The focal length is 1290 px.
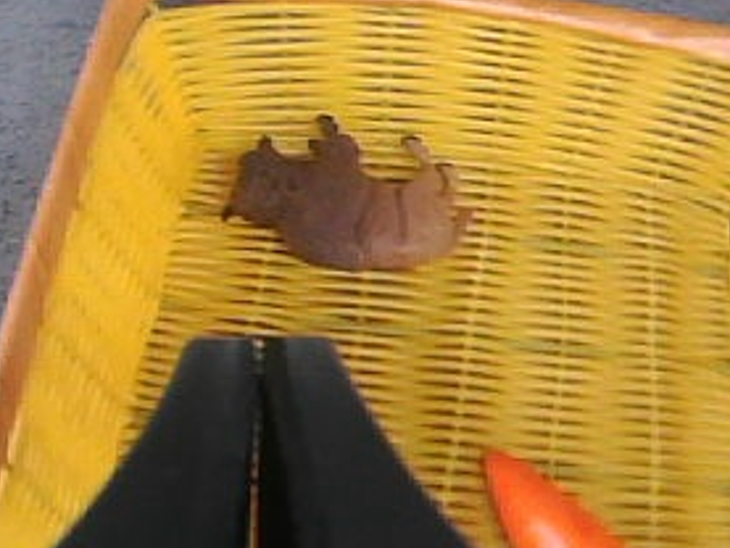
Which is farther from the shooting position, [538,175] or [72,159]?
[538,175]

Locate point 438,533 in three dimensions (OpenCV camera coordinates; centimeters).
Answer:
(0.4, 1.6, 8.4)

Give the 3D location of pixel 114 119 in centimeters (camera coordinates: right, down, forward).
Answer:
(-8.7, -5.3, 44.2)

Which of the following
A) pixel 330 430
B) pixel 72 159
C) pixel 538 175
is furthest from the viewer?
pixel 538 175

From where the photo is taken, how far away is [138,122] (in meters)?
0.46

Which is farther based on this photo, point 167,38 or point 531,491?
point 167,38

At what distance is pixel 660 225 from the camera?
51.3cm

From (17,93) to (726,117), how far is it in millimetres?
280

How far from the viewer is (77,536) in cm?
8.0

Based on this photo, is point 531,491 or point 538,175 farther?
point 538,175

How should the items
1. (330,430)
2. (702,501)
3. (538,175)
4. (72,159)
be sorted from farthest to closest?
(538,175)
(702,501)
(72,159)
(330,430)

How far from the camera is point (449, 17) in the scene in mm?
486

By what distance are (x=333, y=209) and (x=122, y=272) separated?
7.8 centimetres

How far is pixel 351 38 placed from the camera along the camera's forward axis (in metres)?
0.49

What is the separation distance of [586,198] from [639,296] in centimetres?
4.5

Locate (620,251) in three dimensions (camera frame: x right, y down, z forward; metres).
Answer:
(0.096, -0.009, 0.504)

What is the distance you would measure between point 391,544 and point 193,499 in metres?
0.01

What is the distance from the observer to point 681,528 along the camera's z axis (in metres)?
0.45

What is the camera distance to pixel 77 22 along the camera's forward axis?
543 mm

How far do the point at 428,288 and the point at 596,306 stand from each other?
0.203 feet

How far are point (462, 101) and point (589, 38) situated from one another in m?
0.05

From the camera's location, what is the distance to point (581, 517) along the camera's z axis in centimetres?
42.2

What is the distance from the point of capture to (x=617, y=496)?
0.45 metres
